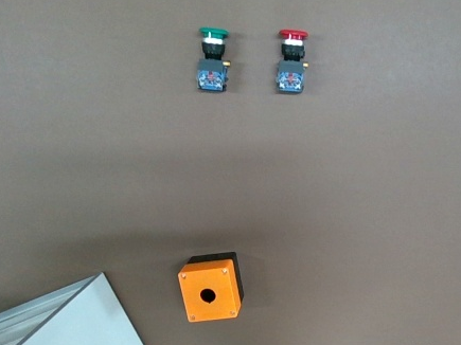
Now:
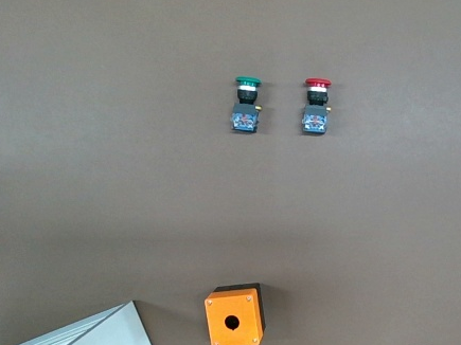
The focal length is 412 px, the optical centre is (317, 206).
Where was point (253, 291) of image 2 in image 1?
[229, 263]
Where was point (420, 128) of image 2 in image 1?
[406, 86]
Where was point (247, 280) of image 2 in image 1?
[222, 249]
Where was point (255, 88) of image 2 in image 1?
[222, 40]
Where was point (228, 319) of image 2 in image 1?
[204, 292]
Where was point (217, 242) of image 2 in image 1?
[189, 211]
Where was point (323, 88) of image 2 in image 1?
[299, 41]
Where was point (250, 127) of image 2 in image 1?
[218, 86]
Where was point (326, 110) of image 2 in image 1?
[303, 66]
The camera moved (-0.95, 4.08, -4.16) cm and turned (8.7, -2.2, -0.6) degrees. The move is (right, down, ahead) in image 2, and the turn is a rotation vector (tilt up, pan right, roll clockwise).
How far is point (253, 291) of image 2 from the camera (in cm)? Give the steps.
Same point in image 1: (229, 263)
Lens distortion: small
With the camera's turn undone = (229, 263) rotated by (-8.7, 2.2, 0.6) degrees = (242, 327)
Parallax in y = 327 - 291 = 36 px
Pixels from centre = 327 - 206 = 121 px
Depth = (focal length * move down - pixels from centre * move ahead) / parallax = (412 * 4.08 - 121 * (-4.16)) / 36 = (1680.96 - (-503.36)) / 36 = 2184.32 / 36 = 60.7 cm
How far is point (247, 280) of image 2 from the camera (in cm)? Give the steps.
Same point in image 1: (222, 249)
Lens distortion: small
With the camera's turn undone = (222, 249) rotated by (-8.7, 2.2, 0.6) degrees = (235, 312)
Parallax in y = 312 - 280 = 32 px
Pixels from centre = 312 - 206 = 106 px
Depth = (focal length * move down - pixels from centre * move ahead) / parallax = (412 * 4.08 - 106 * (-4.16)) / 32 = (1680.96 - (-440.96)) / 32 = 2121.92 / 32 = 66.3 cm
